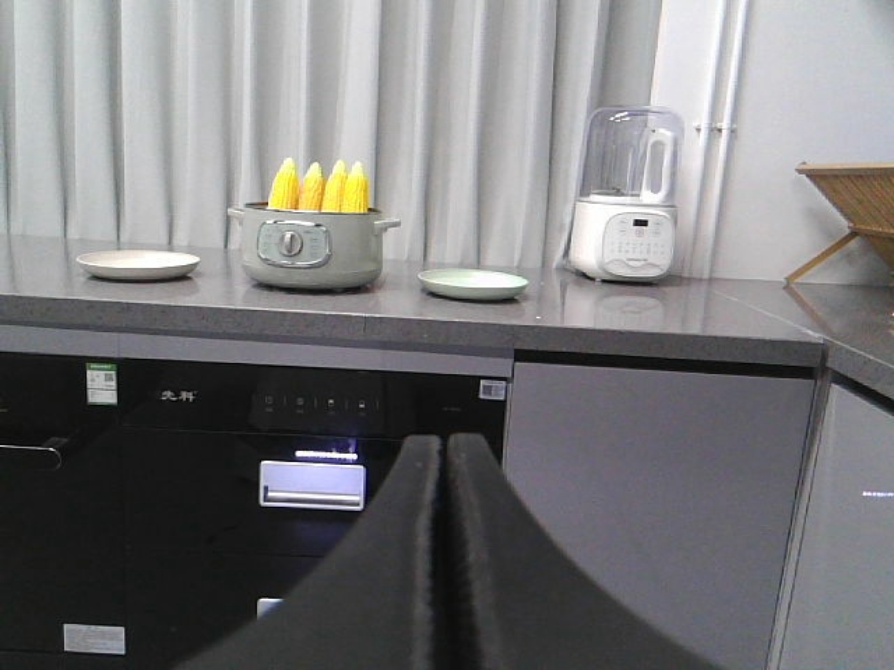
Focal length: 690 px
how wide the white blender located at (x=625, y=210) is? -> 21.3 centimetres
